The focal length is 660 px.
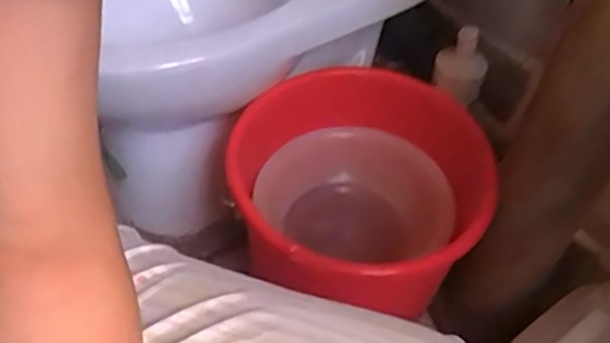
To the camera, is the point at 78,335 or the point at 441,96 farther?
the point at 441,96

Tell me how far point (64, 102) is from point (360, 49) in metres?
0.819

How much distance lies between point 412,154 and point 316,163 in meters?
0.127

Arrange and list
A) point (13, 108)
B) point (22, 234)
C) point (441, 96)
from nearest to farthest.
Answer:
point (13, 108) → point (22, 234) → point (441, 96)

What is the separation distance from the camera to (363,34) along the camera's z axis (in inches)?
41.17

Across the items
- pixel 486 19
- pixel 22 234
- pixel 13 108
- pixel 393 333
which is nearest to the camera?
pixel 13 108

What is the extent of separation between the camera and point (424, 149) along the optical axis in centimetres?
83.1

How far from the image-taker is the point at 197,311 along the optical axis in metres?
0.368

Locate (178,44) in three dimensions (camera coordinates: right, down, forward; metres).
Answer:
(-0.162, -0.163, 0.841)

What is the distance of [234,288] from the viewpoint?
1.266ft

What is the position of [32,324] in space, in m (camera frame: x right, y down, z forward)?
(-0.124, 0.069, 0.297)

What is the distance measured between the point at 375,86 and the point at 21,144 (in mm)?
589

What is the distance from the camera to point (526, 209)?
0.702 metres

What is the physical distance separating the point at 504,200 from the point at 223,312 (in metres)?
0.459

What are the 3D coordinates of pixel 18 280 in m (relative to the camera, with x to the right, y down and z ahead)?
(-0.129, 0.049, 0.294)

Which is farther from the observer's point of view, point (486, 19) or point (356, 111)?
point (486, 19)

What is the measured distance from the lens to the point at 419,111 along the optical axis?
81.3 cm

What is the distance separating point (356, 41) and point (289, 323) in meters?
0.769

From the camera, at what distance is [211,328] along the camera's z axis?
0.355 m

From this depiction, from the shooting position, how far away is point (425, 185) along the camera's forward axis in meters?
0.835

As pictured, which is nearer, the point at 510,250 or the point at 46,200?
the point at 46,200

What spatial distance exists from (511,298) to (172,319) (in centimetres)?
46.3

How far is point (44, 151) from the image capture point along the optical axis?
0.280 metres
